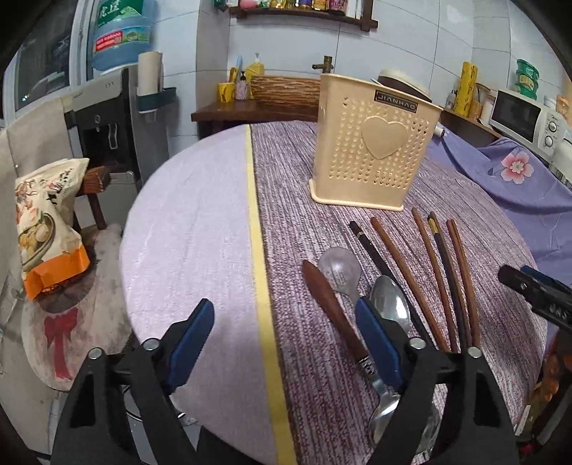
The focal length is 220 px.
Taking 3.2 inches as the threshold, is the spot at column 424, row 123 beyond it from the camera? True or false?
True.

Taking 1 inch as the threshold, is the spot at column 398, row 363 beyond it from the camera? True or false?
True.

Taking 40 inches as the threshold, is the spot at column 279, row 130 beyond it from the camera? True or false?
False.

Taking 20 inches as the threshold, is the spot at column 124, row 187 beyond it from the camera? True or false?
True.

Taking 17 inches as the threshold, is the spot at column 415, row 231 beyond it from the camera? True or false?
False.

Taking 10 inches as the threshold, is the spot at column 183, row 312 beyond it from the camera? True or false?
False.

